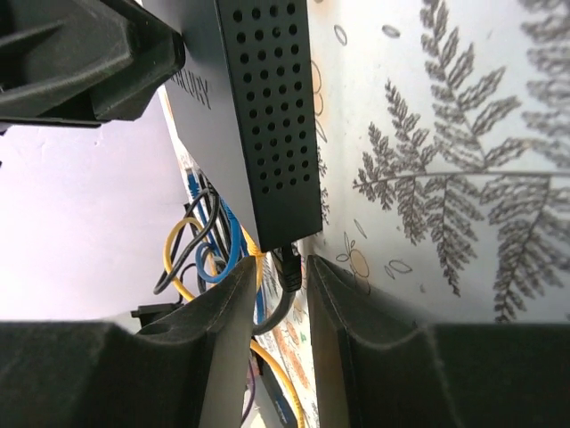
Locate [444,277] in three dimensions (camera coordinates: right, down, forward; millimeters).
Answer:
(36, 13, 78)

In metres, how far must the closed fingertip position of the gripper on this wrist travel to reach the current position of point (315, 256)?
0.02

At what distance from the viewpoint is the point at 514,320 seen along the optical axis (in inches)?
2.53

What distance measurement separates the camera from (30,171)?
58.5cm

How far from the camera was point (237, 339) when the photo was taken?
8.8 centimetres

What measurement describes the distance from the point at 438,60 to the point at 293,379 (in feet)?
0.90

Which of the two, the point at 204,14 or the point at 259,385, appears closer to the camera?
the point at 204,14

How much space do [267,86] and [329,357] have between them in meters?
0.07

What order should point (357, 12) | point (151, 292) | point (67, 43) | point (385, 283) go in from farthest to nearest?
point (151, 292) > point (67, 43) > point (385, 283) > point (357, 12)

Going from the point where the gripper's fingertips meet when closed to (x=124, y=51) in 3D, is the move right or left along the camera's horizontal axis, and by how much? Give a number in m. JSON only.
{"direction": "left", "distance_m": 0.053}

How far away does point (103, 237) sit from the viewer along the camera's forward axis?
693 mm

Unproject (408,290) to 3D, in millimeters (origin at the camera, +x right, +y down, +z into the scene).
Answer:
(33, 19, 93)

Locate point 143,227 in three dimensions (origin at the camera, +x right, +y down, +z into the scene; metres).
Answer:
(-0.293, 0.020, 0.723)

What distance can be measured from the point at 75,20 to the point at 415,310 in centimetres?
15.2

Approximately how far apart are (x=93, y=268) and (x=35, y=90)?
0.67 metres

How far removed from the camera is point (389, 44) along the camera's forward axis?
7.1 centimetres

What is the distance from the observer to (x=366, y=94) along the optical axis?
83mm

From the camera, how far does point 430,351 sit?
0.03 metres

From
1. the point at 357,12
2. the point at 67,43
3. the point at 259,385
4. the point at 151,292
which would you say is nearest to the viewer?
the point at 357,12

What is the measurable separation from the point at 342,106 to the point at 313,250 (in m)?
0.07

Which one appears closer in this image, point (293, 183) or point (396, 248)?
point (396, 248)

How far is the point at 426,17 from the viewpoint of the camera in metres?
0.06

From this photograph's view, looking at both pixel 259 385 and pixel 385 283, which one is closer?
pixel 385 283

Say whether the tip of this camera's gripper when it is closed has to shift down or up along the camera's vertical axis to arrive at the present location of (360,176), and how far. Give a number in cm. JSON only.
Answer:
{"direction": "up", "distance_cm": 3.0}

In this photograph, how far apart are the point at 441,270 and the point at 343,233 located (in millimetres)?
42

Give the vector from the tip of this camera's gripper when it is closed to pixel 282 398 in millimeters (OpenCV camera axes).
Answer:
(-1, 171, 218)

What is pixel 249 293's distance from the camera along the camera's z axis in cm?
11.4
